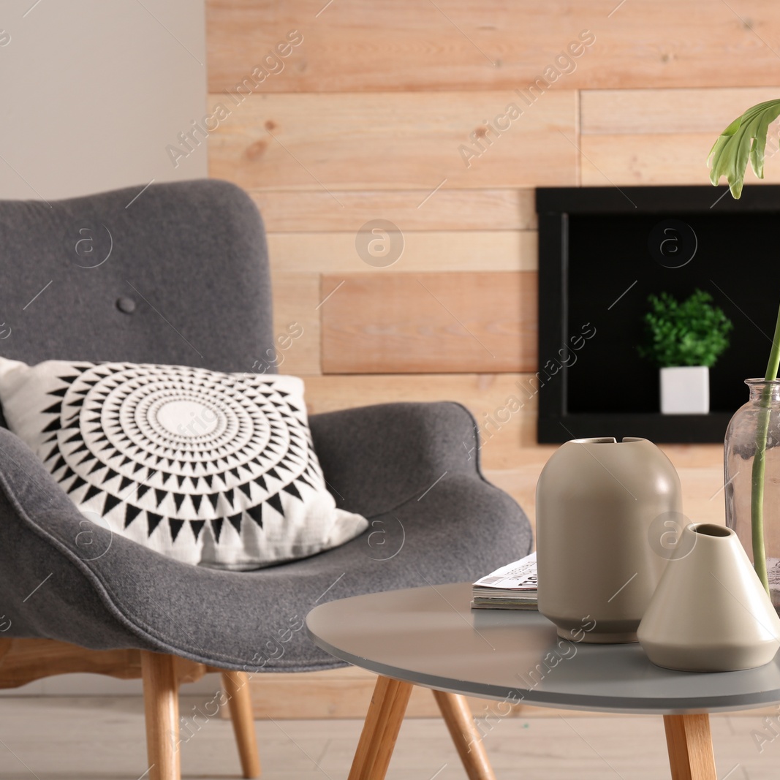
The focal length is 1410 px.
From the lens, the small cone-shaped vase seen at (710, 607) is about 118.2 centimeters away.
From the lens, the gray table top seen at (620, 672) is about 120.0 centimeters away.
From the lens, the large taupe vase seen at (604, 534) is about 128.1 centimeters away.
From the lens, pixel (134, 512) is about 193.5 centimeters away.
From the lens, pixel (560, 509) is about 129.4 centimeters away.
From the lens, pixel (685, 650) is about 118.6 centimeters away.
